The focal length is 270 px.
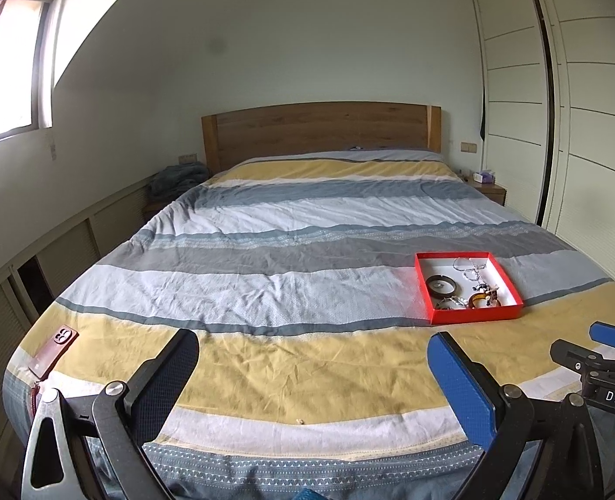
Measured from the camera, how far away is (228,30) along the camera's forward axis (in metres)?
1.527

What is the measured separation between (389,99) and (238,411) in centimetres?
213.6

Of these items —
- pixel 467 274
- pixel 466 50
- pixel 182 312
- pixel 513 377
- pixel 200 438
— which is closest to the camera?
pixel 200 438

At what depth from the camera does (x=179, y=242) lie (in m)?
0.827

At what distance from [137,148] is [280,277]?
176.7 cm

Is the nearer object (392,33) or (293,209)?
(293,209)

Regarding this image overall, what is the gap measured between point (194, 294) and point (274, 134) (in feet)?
5.302

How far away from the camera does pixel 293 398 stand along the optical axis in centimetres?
33.0

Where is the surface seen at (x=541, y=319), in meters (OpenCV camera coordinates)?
(0.480, 0.141, 0.385)

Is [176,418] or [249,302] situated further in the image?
[249,302]

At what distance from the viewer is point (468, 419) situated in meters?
0.063

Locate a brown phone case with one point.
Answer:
[54, 349]

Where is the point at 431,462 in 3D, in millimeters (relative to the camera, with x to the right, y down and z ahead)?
(142, 245, 214)

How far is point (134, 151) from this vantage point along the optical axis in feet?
5.207

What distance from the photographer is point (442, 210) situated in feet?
3.212

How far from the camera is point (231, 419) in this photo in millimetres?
296

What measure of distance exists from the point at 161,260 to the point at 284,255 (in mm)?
370

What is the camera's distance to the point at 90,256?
1.209 m
